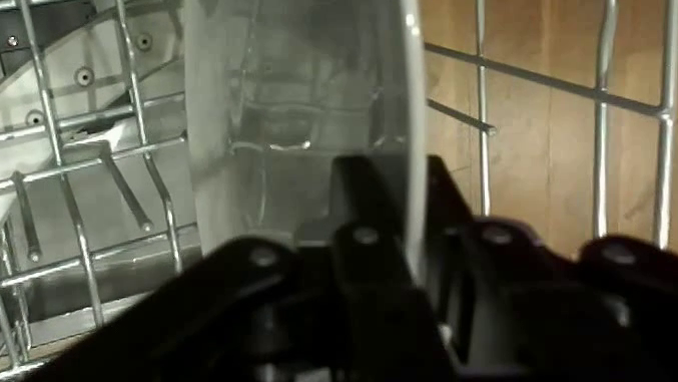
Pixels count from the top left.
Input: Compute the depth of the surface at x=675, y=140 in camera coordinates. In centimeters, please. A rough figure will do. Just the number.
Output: 136
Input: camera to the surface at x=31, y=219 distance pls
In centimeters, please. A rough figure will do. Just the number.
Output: 34
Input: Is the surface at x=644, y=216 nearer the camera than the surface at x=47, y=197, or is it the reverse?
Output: surface at x=47, y=197
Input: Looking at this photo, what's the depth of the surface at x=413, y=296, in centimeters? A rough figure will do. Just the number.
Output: 11
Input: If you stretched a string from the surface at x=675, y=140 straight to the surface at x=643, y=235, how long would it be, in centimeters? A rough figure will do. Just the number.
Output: 18
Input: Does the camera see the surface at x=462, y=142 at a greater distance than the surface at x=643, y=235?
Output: No
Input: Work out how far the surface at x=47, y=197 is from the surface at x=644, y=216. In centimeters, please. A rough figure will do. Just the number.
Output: 124
